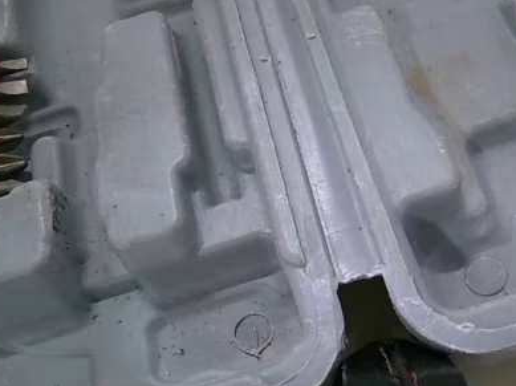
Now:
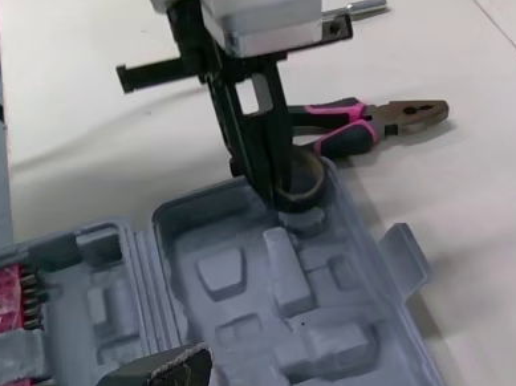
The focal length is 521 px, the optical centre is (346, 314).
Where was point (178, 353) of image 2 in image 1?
on the gripper
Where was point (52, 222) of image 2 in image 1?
out of view
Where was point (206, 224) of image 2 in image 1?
out of view
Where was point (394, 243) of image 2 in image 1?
out of view
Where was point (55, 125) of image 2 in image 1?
out of view
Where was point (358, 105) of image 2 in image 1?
out of view
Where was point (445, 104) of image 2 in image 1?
out of view
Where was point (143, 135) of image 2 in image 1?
out of view
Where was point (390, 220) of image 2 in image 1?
out of view
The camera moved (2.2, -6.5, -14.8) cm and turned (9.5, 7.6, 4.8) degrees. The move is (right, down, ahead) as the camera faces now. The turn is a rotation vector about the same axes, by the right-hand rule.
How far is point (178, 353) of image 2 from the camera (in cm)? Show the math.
Match in image 1: it moves with the camera, so can't triangulate
Estimated depth ≈ 9.1 cm
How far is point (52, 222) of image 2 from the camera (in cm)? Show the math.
Match in image 1: out of view, so can't triangulate
Estimated depth ≈ 33.9 cm
